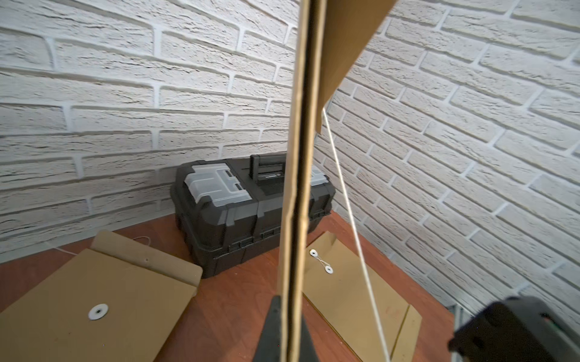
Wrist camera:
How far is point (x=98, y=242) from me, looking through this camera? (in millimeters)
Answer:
415mm
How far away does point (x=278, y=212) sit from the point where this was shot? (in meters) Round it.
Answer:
0.46m
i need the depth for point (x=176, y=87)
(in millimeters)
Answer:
434mm
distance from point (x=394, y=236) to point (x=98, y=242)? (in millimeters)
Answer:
846mm
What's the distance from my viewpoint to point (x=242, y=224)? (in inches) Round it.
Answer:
16in
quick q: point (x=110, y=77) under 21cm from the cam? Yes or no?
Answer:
no
